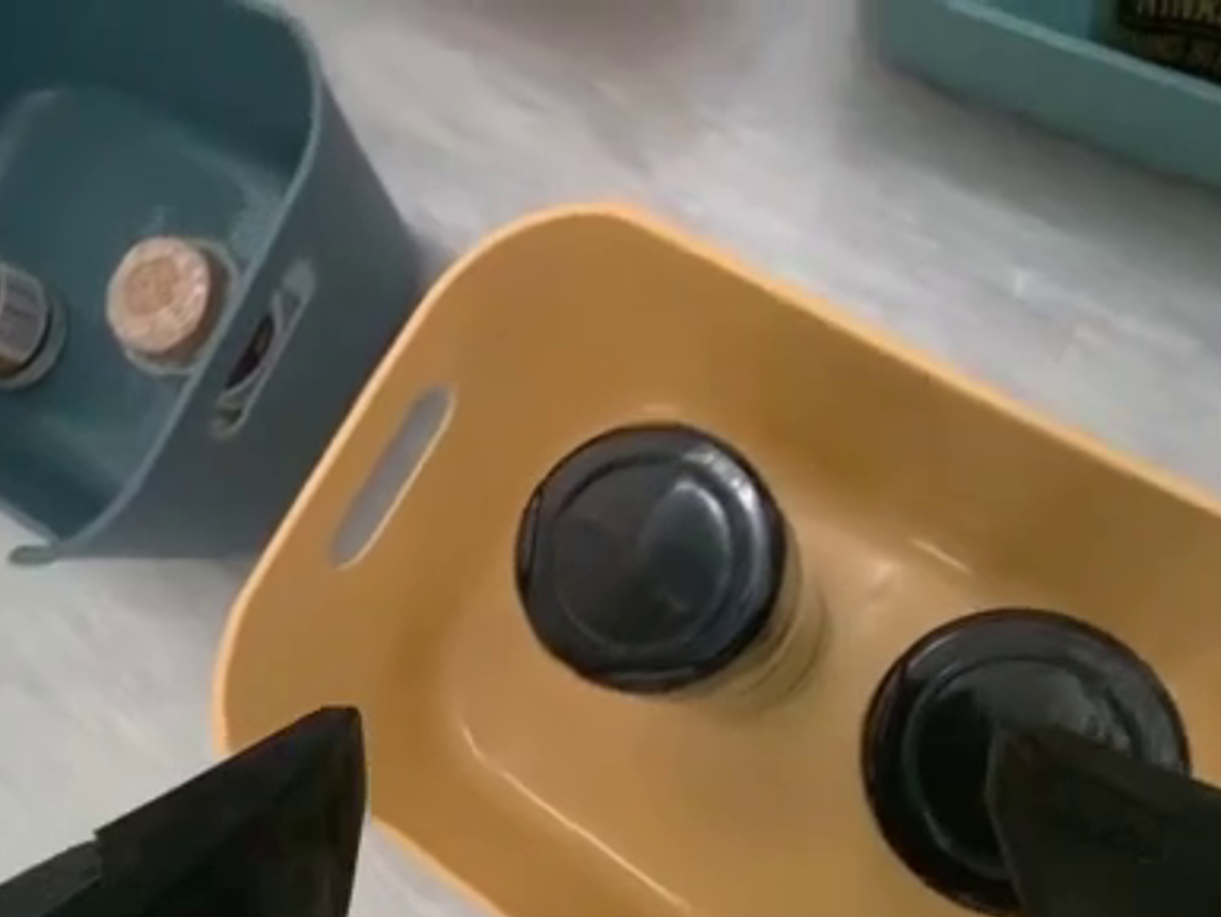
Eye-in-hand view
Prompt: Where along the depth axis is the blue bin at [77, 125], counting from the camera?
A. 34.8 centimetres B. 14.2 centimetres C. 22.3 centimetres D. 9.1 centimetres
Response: A

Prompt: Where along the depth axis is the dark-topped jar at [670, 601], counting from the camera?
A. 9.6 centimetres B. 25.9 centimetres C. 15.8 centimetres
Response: C

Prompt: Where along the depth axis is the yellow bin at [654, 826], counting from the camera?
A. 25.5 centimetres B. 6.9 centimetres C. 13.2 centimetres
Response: A

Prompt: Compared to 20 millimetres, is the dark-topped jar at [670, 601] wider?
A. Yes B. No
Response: A

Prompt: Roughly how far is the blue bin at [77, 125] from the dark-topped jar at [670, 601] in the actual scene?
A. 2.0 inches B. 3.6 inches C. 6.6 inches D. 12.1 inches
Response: D

